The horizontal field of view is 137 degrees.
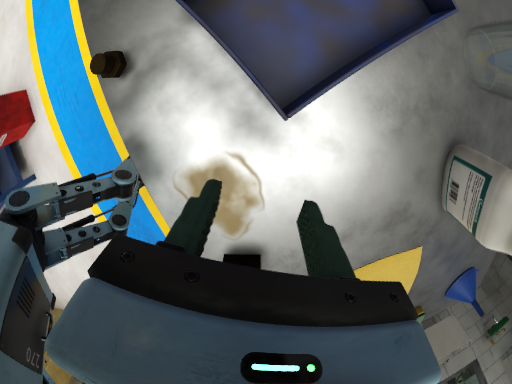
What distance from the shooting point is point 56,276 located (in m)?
1.81

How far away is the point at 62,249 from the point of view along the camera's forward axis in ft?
1.68

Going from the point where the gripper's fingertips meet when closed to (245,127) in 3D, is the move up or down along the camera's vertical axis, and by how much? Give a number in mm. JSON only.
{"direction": "up", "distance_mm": 72}

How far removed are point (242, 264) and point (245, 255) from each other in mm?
17

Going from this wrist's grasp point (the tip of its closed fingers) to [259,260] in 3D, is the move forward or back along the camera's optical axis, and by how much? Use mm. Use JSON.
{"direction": "forward", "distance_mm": 118}

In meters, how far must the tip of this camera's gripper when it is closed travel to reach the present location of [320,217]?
0.04

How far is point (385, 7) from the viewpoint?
13.6 centimetres

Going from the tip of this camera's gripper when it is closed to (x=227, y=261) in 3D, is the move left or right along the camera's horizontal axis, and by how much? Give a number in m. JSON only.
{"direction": "left", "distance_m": 0.041}

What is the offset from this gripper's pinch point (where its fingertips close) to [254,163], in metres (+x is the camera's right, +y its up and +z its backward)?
(-0.005, 0.037, -0.073)

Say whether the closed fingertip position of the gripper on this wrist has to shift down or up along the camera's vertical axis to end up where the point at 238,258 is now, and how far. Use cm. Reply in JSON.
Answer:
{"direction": "down", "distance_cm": 8.1}

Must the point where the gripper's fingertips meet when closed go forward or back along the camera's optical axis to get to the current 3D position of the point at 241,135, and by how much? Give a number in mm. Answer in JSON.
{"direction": "forward", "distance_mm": 59}

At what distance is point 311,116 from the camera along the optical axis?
20.1 centimetres

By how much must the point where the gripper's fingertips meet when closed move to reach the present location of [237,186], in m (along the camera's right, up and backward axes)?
(-0.024, 0.013, -0.085)

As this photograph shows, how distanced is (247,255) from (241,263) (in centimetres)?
1.7

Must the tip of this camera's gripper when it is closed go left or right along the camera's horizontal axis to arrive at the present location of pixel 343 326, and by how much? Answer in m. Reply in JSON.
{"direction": "right", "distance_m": 0.022}

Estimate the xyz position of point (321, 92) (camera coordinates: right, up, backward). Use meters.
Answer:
(0.050, 0.075, -0.146)

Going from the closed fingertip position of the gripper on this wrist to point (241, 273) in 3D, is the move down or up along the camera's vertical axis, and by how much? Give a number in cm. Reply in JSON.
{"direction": "down", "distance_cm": 1.7}

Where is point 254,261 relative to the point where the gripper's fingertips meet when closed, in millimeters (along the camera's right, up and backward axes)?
(-6, -83, -116)

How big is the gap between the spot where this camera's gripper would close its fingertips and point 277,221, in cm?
11.1

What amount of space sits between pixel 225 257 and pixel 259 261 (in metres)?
0.05
